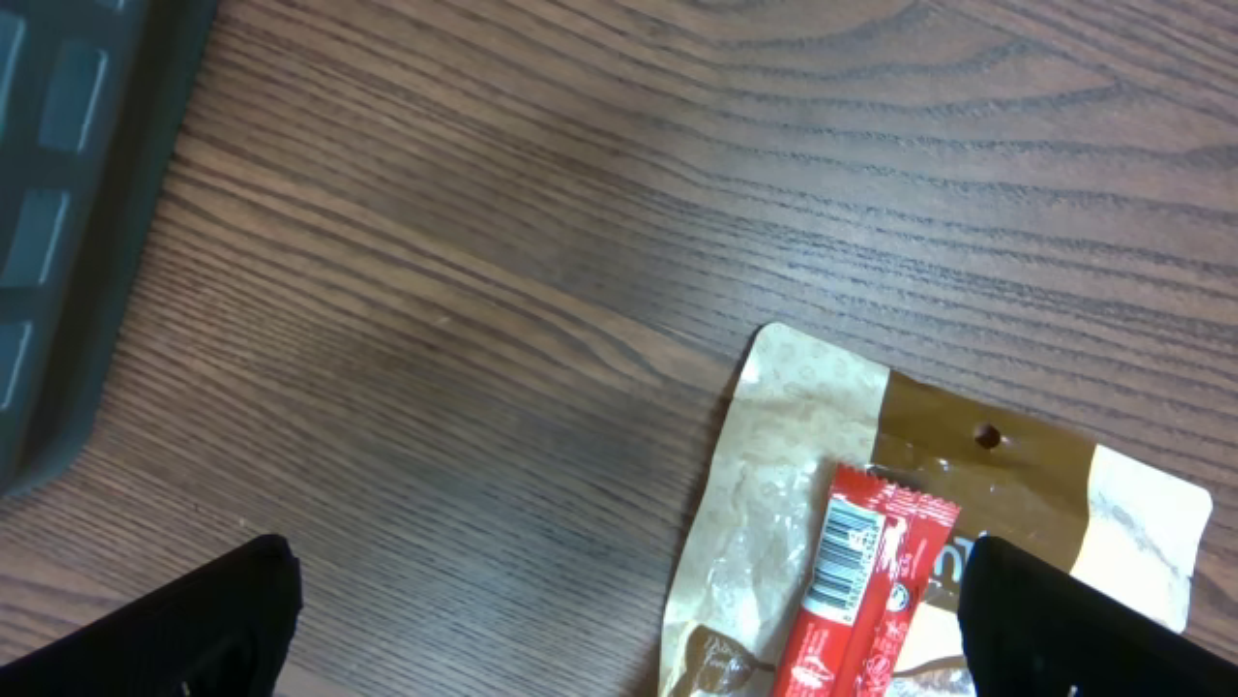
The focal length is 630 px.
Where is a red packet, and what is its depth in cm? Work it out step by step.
Pixel: (886, 525)
Edge pixels: (812, 581), (912, 615)
Apparent size = √((912 − 812)² + (615 − 581)²) = 106 px
True size ≈ 2.9 cm
Depth = focal length × true size ÷ apparent size = 630 × 2.9 ÷ 106 = 17.2 cm
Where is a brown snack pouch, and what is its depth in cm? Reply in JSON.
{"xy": [1107, 515], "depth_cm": 19.0}
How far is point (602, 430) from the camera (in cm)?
20.6
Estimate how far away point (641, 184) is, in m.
0.196
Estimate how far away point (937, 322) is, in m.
0.196
